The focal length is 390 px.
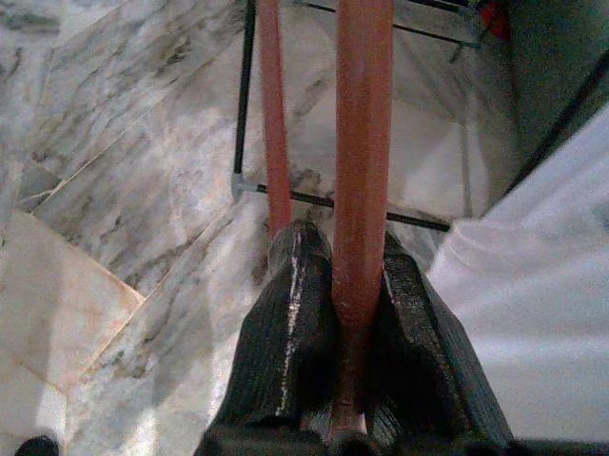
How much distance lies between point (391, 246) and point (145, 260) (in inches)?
30.72

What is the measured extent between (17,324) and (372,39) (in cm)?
85.7

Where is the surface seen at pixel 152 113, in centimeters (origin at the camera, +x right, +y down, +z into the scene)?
(-35.8, -26.5, 91.6)

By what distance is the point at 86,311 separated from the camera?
72.3 cm

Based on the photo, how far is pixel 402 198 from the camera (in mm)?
906

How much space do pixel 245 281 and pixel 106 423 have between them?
0.335 metres

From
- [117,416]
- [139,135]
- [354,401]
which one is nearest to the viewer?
[354,401]

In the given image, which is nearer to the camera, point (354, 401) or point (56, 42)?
point (354, 401)

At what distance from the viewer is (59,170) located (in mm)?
832

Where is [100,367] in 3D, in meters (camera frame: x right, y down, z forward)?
(-0.362, 0.254, 0.689)

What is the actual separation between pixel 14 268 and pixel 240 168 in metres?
0.470

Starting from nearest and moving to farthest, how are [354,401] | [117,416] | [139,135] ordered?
[354,401] < [117,416] < [139,135]

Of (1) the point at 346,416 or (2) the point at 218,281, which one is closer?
(1) the point at 346,416

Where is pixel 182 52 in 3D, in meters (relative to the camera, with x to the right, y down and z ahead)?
(-0.315, -0.448, 1.002)

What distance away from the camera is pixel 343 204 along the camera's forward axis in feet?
0.200

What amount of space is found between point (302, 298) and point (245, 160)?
0.856m

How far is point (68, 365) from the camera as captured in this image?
26.93 inches

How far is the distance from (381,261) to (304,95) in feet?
3.251

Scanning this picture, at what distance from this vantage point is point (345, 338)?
6.6 centimetres

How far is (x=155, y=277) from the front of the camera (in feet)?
2.504

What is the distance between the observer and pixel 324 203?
33.24 inches

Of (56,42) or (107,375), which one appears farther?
(56,42)

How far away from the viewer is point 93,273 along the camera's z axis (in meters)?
0.753
